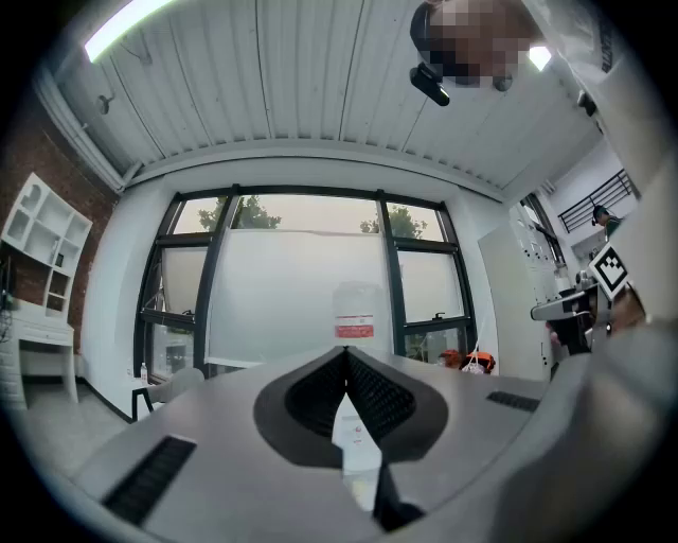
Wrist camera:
Which object, the spot at pixel (267,140) or the bottle @ (359,313), has more distance to the camera? Answer in JSON. Answer: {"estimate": "spot at pixel (267,140)"}
Depth estimate for the spot at pixel (239,281), please. (Unit: centimetres) Answer in JSON. Answer: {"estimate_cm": 128}
How far back from the lens is the spot at pixel (199,287) (centimetres)? Answer in JSON. Answer: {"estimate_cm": 112}
Find the depth of the spot at pixel (395,248). (Unit: centimetres) Answer in JSON. Answer: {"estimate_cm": 149}
How far away from the viewer does the spot at pixel (353,256) sit (centimetres)? Answer in JSON. Answer: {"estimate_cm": 148}
